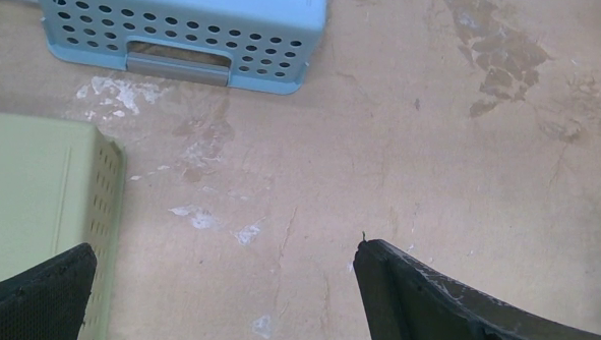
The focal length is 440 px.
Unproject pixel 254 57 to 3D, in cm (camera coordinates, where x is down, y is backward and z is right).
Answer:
(-8.5, -33.0, -3.5)

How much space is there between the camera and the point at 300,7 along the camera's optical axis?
11.70 inches

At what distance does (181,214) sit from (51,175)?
11.2 cm

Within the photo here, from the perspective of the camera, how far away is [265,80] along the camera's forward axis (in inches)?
14.27

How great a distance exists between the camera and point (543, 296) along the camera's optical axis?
0.397 metres

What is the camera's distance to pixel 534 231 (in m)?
0.408

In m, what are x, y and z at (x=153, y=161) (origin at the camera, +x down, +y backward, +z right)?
(-0.007, -0.327, -0.114)

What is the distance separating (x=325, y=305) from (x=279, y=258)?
0.052m

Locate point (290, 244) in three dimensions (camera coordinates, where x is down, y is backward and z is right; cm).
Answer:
(5.9, -34.4, -0.9)

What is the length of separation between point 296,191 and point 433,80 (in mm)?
170

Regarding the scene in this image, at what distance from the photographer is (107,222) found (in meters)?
0.289

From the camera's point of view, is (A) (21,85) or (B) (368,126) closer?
(A) (21,85)

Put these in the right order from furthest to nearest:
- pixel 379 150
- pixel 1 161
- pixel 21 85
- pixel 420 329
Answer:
1. pixel 379 150
2. pixel 21 85
3. pixel 1 161
4. pixel 420 329

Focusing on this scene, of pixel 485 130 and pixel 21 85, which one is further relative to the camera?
pixel 485 130

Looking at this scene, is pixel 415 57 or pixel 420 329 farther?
pixel 415 57

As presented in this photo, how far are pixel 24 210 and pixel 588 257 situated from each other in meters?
0.456

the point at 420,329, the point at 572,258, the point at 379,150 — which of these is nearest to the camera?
the point at 420,329

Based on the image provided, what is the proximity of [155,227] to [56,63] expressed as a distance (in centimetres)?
14.9

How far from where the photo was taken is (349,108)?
38.4 centimetres

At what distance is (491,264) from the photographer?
389 millimetres

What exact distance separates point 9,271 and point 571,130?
48.0 centimetres

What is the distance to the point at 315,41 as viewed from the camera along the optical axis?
0.312 m

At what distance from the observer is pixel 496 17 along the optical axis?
0.451 meters
